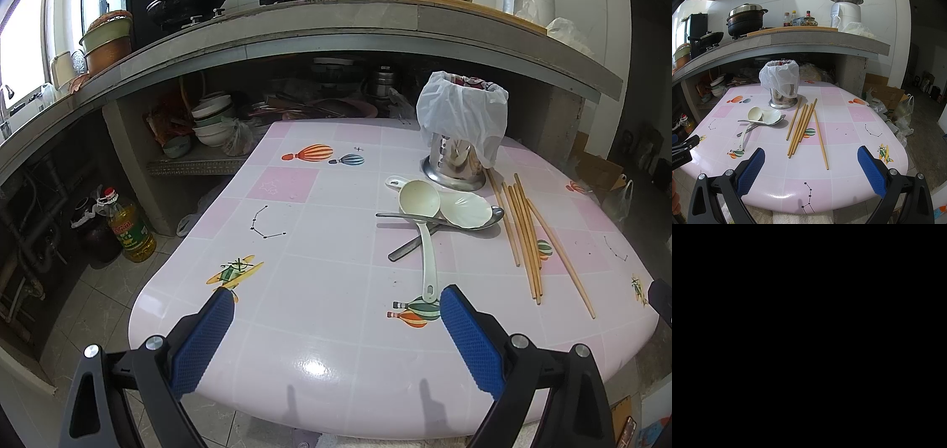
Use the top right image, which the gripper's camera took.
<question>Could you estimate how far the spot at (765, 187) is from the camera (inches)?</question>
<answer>7.5in</answer>
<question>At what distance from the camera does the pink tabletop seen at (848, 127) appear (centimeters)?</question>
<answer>35.0cm</answer>
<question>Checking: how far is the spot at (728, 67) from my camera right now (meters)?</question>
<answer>0.996m</answer>
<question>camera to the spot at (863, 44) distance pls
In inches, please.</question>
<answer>17.5in</answer>
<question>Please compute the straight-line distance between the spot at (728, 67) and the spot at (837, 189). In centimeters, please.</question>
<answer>143.3cm</answer>
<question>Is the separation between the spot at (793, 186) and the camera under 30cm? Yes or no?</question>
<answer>Yes</answer>
